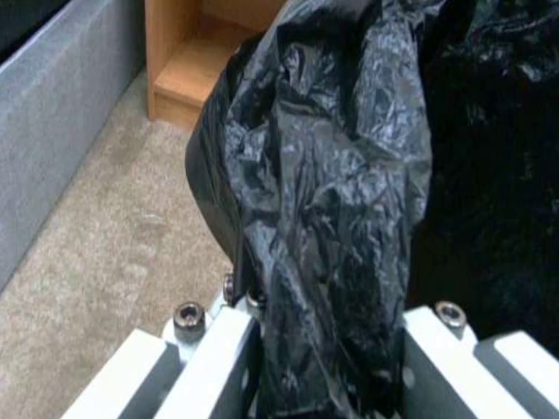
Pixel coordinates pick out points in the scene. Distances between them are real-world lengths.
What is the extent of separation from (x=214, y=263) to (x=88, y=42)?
1.134ft

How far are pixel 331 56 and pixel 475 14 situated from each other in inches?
3.01

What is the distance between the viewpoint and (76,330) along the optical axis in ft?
1.552

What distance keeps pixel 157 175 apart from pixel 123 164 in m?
0.067

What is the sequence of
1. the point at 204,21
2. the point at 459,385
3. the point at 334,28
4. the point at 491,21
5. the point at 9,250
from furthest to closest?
1. the point at 204,21
2. the point at 9,250
3. the point at 491,21
4. the point at 334,28
5. the point at 459,385

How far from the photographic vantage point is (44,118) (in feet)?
1.613

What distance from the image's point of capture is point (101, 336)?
477 millimetres

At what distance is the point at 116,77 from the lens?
71.6cm

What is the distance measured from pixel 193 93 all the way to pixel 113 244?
0.940 ft

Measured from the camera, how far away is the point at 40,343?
45.2 centimetres

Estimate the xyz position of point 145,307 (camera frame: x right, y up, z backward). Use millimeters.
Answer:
(-197, -108, -516)

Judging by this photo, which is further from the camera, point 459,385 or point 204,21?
point 204,21

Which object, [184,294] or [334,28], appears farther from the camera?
[184,294]

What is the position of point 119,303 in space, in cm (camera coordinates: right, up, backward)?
(-23.4, -10.3, -50.9)

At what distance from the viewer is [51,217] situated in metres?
0.559

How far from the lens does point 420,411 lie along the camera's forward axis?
0.300 ft

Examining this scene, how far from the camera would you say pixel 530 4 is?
0.151 metres

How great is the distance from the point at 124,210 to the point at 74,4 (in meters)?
0.272

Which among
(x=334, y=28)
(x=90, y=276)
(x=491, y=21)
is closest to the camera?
(x=334, y=28)

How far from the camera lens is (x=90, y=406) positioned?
0.238 ft

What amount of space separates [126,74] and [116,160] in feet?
0.602

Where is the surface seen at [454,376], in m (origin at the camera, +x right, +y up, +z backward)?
(0.038, -0.027, -0.080)

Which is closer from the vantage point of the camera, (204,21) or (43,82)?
(43,82)
